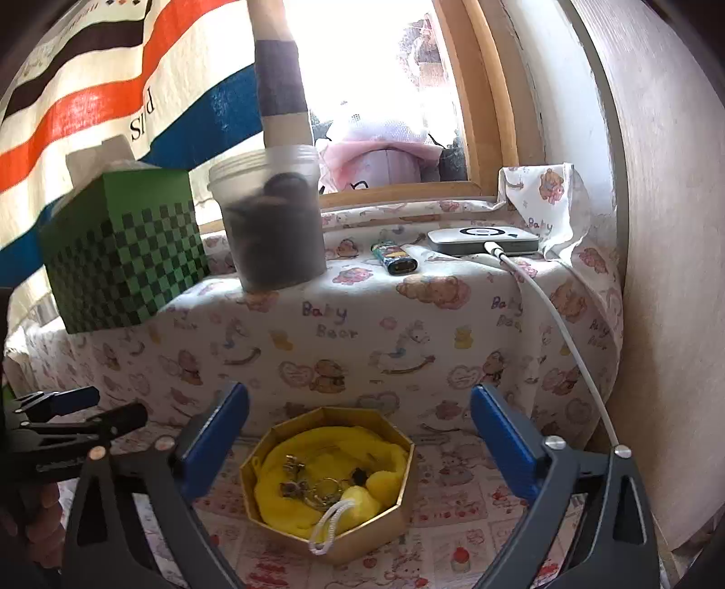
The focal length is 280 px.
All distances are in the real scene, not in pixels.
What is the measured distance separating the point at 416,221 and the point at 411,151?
140 millimetres

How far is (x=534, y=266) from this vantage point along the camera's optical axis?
0.575 ft

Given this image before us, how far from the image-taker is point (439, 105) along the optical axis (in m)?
0.30

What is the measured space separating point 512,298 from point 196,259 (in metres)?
0.31

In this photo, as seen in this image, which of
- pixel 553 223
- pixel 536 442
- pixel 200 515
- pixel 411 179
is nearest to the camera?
pixel 536 442

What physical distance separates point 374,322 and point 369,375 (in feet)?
0.16

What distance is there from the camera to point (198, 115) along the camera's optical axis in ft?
0.60

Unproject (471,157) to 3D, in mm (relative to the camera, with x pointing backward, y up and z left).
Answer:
(-291, 184, -137)

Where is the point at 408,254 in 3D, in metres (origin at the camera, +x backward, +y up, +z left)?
(-0.217, 0.041, -0.038)

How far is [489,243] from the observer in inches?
7.79

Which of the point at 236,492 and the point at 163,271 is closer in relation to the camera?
the point at 236,492

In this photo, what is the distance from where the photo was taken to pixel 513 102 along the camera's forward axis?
21.4 centimetres

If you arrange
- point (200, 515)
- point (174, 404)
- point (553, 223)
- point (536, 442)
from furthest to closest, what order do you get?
1. point (174, 404)
2. point (553, 223)
3. point (200, 515)
4. point (536, 442)

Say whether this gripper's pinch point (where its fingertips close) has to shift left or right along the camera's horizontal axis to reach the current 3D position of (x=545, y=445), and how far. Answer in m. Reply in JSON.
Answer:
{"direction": "right", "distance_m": 0.055}

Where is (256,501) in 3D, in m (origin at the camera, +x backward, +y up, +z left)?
(-0.144, -0.132, 0.070)

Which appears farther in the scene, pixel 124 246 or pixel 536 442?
pixel 124 246

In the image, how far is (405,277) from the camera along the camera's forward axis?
184mm

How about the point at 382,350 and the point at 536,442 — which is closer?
the point at 536,442

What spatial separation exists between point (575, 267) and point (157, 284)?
0.35 metres

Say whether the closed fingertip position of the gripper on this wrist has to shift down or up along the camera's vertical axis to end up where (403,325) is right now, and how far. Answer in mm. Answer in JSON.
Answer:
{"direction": "up", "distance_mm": 23}

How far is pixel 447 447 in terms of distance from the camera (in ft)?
0.69

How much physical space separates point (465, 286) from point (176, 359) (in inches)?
9.78

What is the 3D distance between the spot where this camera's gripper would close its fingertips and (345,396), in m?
0.10

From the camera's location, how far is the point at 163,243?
211 millimetres

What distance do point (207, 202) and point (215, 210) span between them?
0.147 ft

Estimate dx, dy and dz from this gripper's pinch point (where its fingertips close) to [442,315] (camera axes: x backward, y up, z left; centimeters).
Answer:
(-5.2, 3.0, -5.4)

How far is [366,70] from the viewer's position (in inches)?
11.45
